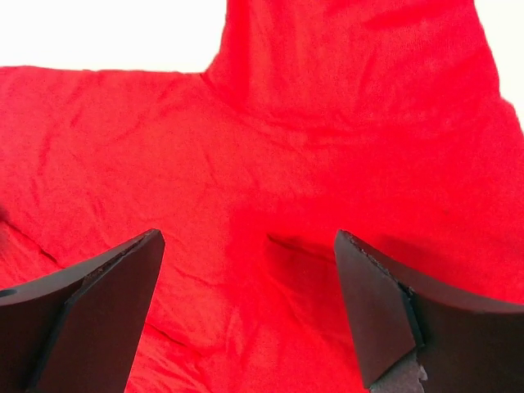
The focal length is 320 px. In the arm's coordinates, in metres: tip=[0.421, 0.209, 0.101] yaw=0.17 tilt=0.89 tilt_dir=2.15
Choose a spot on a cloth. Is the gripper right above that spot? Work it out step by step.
Cloth: pixel (354, 116)
Going straight down, the gripper lands at: (305, 215)
Offset right in the picture: about 0.031 m
Offset up in the picture: about 0.065 m
Picture right, in the arm's axes = (cos(yaw), sin(yaw)) = (cos(0.17), sin(0.17)) = (0.986, 0.169)
Picture up, in the arm's axes = (-sin(yaw), cos(yaw)) = (-0.169, 0.986)
Move = offset right * picture right + offset up * picture up = 0.031 * (0.986, 0.169) + 0.065 * (-0.169, 0.986) = (0.020, 0.069) m
Target = tip + move = (0.421, 0.209) + (0.020, 0.069) = (0.441, 0.278) m
Distance to move = sqrt(0.020^2 + 0.069^2) = 0.072 m
Lined up (within 0.02 m)? 0.072 >= 0.02, so no
